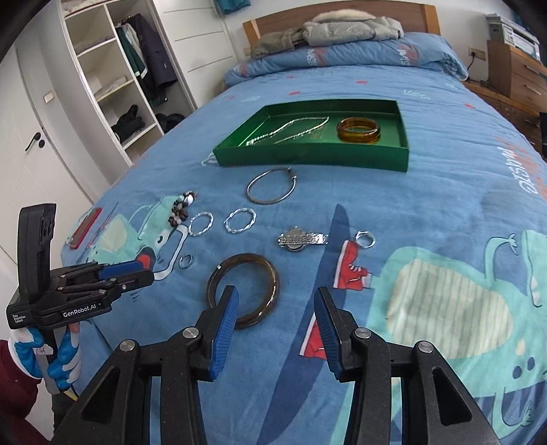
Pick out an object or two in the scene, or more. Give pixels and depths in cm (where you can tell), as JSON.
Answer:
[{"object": "red phone", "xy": [85, 229]}, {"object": "silver watch", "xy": [300, 238], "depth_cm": 20.7}, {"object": "open wardrobe", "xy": [122, 81], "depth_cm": 93.8}, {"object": "dark brown bangle", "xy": [243, 288]}, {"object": "tiny ring", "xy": [365, 239]}, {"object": "amber bangle", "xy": [359, 130]}]

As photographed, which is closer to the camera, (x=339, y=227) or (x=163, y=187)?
(x=339, y=227)

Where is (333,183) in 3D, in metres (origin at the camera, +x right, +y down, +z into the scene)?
(0.072, -0.048, 0.255)

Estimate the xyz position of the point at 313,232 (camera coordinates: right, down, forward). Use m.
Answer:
(0.039, 0.010, 0.210)

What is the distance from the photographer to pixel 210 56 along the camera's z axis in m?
1.39

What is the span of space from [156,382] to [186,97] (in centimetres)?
175.1

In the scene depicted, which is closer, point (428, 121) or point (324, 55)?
point (428, 121)

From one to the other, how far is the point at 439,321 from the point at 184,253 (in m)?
0.28

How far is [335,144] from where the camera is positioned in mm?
256

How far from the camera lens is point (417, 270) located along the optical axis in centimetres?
15.5

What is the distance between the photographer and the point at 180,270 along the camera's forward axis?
9.69 inches

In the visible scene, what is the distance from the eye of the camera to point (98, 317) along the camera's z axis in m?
0.24

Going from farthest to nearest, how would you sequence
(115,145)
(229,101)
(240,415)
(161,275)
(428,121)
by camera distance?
(115,145) → (229,101) → (428,121) → (161,275) → (240,415)

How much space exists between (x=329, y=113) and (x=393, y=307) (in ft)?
1.33

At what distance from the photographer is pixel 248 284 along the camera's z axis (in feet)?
0.66

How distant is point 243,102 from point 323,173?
60.4 cm

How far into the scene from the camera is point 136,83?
1.00 m

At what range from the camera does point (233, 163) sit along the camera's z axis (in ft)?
1.16
